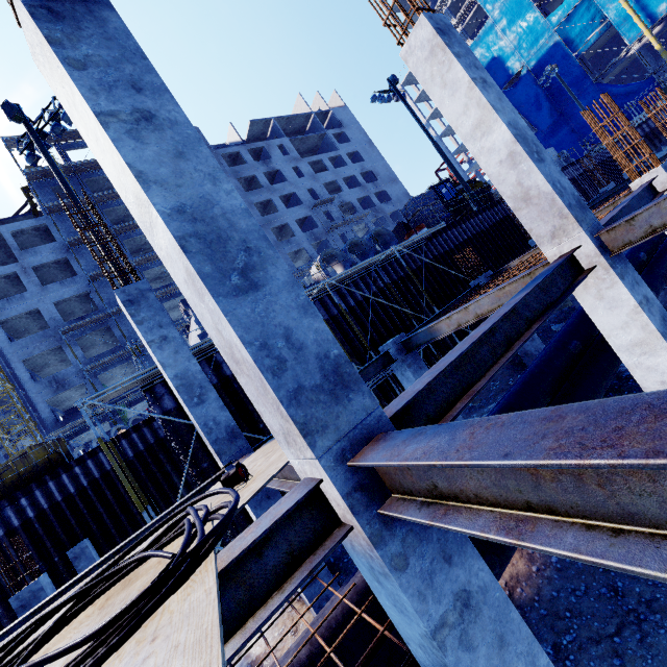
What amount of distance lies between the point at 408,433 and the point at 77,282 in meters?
39.2

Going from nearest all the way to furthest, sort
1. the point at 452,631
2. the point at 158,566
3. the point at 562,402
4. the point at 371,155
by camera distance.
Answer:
the point at 452,631 → the point at 158,566 → the point at 562,402 → the point at 371,155

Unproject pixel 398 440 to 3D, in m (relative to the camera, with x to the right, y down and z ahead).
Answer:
(0.38, 0.63, 1.97)

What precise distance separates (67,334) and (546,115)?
205ft

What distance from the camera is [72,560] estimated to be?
1225cm

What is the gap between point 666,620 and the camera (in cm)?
458

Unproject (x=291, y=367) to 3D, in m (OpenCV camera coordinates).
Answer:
(-0.28, 0.23, 2.23)

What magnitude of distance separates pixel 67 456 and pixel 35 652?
746 inches

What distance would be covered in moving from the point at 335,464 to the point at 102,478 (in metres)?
17.9

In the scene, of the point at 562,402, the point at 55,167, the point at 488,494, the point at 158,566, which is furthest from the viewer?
the point at 55,167

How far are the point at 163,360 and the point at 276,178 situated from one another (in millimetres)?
48950

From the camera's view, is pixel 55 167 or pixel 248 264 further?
pixel 55 167

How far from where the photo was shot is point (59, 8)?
2.44 m

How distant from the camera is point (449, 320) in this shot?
7527 millimetres

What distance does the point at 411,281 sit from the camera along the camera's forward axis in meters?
16.5

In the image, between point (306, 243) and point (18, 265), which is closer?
point (18, 265)

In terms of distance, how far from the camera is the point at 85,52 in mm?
2400

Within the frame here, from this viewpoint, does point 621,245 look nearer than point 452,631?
No

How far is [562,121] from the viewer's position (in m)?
44.8

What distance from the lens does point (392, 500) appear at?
2146mm

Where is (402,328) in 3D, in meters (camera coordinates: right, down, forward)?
(3.14, -0.21, 15.12)

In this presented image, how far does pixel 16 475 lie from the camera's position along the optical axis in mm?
15234

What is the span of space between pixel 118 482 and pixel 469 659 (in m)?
17.9
